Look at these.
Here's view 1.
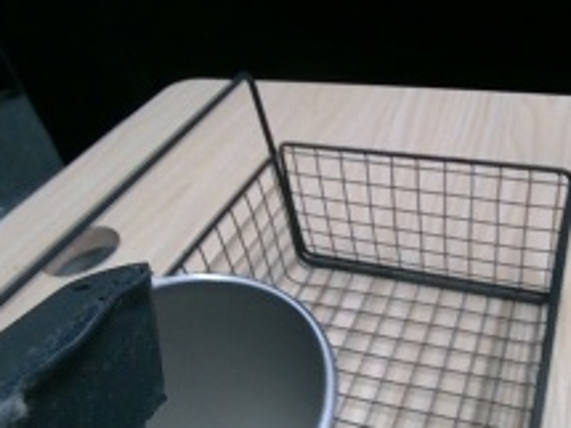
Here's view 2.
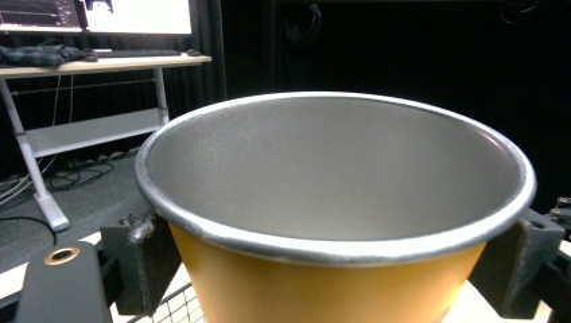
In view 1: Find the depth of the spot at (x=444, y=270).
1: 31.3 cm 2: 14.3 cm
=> 1
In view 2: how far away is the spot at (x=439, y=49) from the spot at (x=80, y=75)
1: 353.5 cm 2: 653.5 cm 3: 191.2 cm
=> 3
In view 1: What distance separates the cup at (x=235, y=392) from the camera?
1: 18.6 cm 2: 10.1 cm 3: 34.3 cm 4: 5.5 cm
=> 1
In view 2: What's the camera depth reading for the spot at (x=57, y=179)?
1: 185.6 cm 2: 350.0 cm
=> 1
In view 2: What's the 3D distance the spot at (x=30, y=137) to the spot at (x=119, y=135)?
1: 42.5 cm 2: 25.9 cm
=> 1
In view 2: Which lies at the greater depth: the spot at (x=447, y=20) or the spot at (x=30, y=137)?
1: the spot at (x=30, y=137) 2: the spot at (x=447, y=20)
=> 1
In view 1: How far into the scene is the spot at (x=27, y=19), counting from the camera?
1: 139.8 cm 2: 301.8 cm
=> 1
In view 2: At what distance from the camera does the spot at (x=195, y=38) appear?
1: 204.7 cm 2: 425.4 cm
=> 1
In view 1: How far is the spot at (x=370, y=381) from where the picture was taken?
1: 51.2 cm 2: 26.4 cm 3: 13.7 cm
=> 2
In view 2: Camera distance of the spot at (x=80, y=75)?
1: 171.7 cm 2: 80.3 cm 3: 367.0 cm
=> 1
